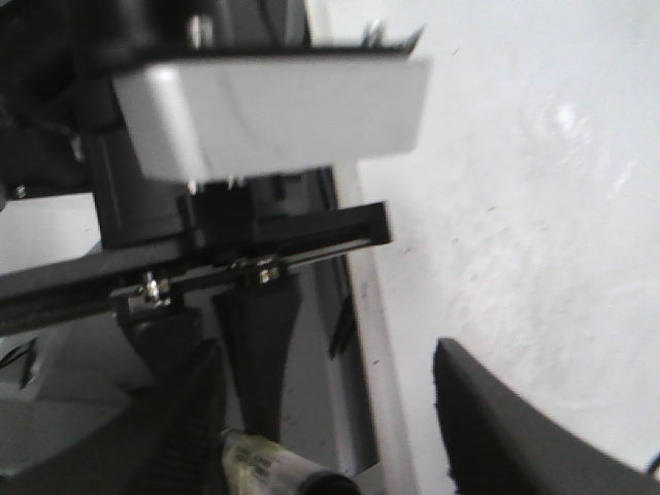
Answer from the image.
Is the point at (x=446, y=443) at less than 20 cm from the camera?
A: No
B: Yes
B
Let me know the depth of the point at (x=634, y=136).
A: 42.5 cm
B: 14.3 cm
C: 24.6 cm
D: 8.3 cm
C
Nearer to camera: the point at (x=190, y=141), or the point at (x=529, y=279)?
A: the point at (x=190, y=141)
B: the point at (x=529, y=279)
A
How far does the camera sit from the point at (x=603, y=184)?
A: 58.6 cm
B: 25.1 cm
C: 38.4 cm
B
